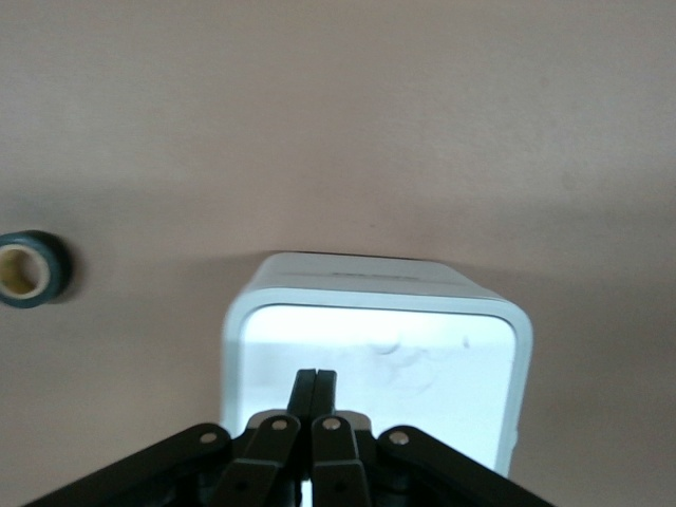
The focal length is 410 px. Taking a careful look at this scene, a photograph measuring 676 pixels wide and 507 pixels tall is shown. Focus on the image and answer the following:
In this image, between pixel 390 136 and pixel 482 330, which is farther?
pixel 390 136

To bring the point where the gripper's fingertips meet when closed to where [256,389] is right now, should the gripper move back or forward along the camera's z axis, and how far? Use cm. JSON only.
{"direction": "forward", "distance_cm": 2.4}

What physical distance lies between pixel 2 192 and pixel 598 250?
1.431 feet

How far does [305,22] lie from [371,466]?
0.27m

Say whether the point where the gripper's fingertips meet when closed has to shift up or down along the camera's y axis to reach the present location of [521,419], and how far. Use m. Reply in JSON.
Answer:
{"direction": "down", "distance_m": 0.073}

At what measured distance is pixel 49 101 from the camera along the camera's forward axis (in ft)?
0.89

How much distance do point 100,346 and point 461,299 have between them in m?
0.27

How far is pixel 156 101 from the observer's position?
27.4 cm

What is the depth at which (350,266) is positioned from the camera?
0.827 feet

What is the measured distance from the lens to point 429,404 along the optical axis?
0.638ft

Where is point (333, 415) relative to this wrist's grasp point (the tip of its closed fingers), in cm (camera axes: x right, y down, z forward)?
(0.8, -1.5, -4.1)

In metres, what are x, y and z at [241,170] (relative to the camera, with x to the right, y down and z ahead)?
(-0.070, -0.061, 0.287)

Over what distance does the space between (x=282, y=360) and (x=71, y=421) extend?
24.1cm

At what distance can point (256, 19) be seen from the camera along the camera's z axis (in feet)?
0.88

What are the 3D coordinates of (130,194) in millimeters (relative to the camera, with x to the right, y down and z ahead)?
(-148, -44, 286)

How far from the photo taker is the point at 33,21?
26.0 centimetres

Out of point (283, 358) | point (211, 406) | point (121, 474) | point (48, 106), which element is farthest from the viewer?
point (211, 406)

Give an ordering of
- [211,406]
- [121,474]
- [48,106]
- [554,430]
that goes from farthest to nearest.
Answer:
[554,430], [211,406], [48,106], [121,474]

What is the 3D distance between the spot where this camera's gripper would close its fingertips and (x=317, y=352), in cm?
3.0

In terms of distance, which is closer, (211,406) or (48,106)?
(48,106)

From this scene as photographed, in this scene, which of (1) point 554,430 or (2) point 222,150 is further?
(1) point 554,430

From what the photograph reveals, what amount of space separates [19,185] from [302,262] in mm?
206

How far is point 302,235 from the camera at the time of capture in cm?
29.8

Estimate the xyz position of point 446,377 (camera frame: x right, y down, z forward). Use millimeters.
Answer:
(49, 56, 193)

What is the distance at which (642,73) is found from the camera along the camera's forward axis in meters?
0.29

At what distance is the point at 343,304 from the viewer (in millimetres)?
186

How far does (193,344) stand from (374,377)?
0.577 ft
